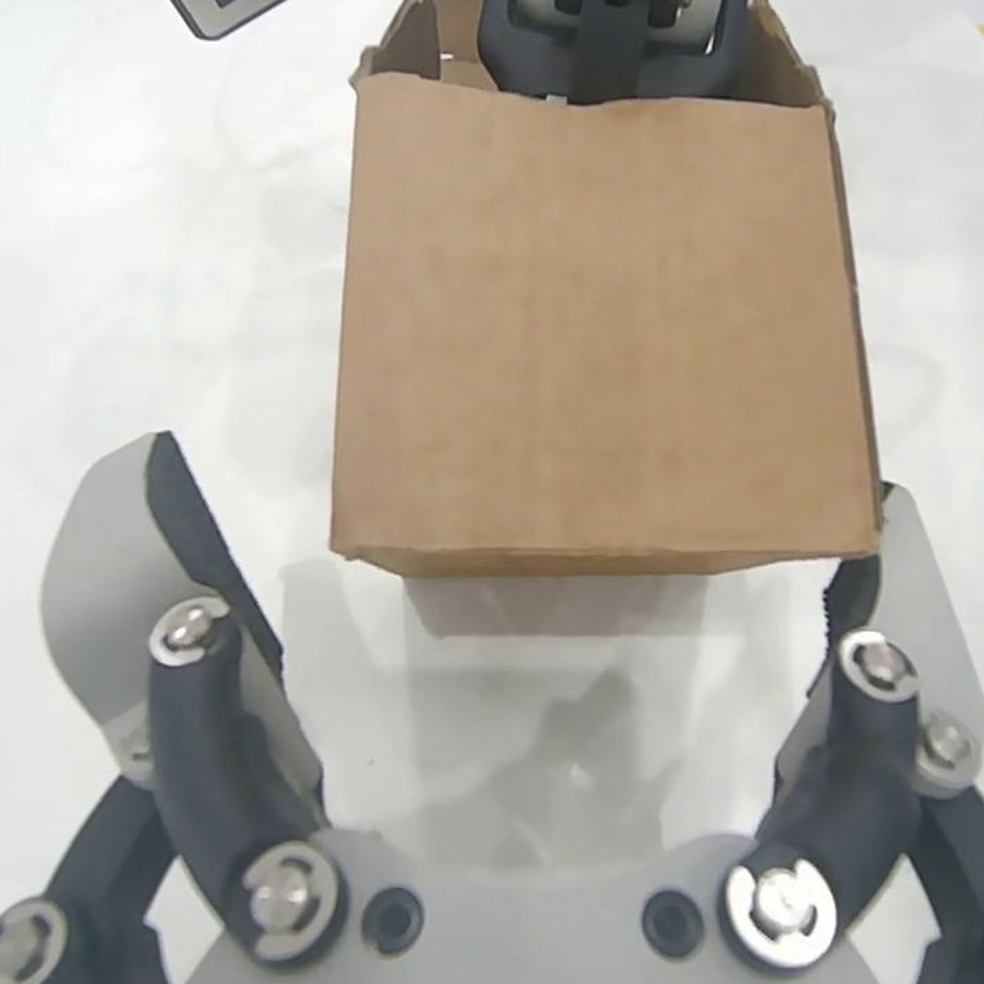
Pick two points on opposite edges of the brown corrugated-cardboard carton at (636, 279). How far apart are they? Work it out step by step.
True size: about 7.9 cm
Endpoints: (345, 272), (854, 285)
Size in pixels = sqrt((854 - 345)^2 + (285 - 272)^2) = 509 px
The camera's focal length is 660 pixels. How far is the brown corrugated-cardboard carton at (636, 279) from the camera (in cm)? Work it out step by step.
Depth = focal length * true size / size in pixels = 660 * 7.9 / 509 = 10.2 cm
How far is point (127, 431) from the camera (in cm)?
18.5
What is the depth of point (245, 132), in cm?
24.8
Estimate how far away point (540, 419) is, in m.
0.096
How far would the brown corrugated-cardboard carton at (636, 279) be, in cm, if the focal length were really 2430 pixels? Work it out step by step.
Depth = focal length * true size / size in pixels = 2430 * 7.9 / 509 = 37.7 cm
